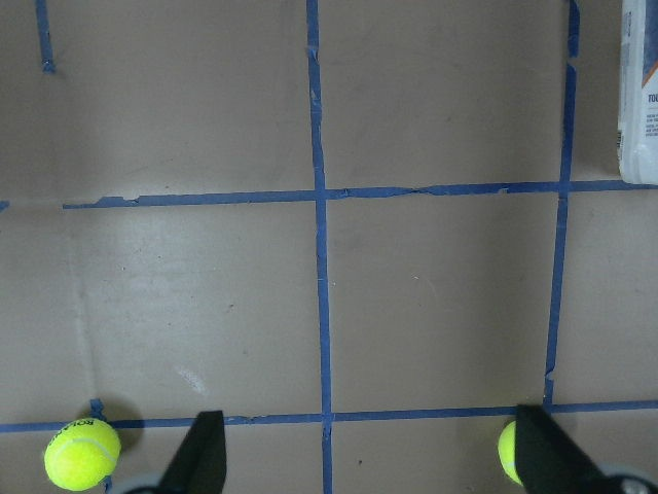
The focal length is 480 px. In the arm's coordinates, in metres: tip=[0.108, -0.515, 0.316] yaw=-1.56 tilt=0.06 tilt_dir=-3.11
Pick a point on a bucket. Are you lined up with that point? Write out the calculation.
Bucket: at (640, 92)
Going straight down, the gripper lands at: (343, 257)
Error right in the image ≈ 0.251 m
Error up in the image ≈ 0.146 m
Image right, in the arm's axes = (cos(yaw), sin(yaw)) = (cos(-1.56), sin(-1.56)) = (0.011, -1.000)
Image up, in the arm's axes = (-sin(yaw), cos(yaw)) = (1.000, 0.011)
Move = error right × image right + error up × image up = 0.251 × (0.011, -1.000) + 0.146 × (1.000, 0.011) = (0.149, -0.249) m
Target = tip + move = (0.108, -0.515) + (0.149, -0.249) = (0.257, -0.764) m
Distance to move = √(0.149² + (-0.249)²) = 0.290 m
Lined up (within 0.02 m)? 0.290 ≥ 0.02, so no
